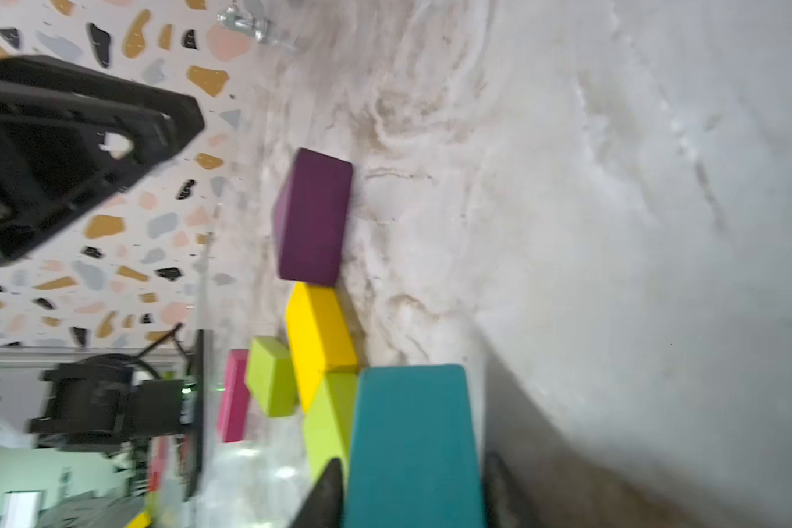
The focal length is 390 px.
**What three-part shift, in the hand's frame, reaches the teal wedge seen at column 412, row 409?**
The gripper-frame move from the fingertips to the teal wedge seen at column 412, row 409 is 0.1 centimetres to the left, 1.5 centimetres up and 0.6 centimetres forward.

